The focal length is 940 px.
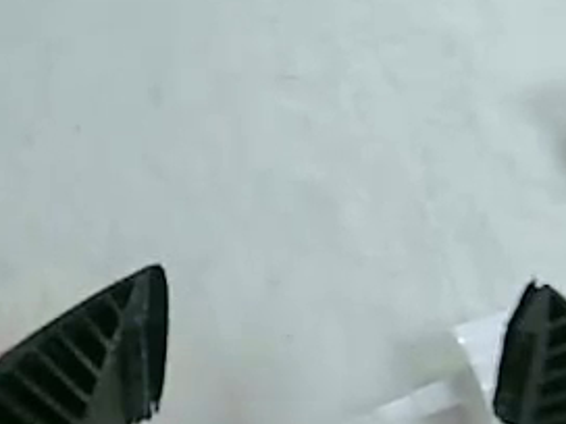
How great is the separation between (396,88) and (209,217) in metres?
0.059

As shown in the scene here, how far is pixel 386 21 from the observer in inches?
9.98

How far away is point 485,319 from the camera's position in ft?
0.684

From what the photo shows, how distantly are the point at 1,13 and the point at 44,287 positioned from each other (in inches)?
3.68

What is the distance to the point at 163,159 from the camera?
23.9 cm

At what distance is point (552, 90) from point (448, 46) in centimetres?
2.9

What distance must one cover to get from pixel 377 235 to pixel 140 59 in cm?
8.5

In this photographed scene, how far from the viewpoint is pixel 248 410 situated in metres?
0.204

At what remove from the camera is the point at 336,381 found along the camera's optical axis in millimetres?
205

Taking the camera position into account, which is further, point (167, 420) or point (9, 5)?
point (9, 5)

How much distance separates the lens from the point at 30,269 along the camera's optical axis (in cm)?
22.7

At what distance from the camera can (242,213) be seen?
0.751 feet

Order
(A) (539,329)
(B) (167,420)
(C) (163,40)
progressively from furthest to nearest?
(C) (163,40)
(B) (167,420)
(A) (539,329)

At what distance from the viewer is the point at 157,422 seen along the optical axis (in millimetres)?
204

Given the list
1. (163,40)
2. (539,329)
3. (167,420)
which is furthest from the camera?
(163,40)

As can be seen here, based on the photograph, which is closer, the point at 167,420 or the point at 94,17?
the point at 167,420

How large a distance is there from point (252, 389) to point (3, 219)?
8.0 cm

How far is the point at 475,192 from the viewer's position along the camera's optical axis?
8.86 inches

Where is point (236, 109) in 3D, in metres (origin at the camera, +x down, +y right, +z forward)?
(-0.027, -0.012, 0.245)

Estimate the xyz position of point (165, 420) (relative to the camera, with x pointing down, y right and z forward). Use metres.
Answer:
(0.046, -0.026, 0.205)

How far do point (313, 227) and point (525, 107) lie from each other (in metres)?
0.061

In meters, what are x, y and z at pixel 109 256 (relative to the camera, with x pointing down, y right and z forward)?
(0.011, -0.042, 0.227)

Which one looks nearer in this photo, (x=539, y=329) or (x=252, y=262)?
(x=539, y=329)
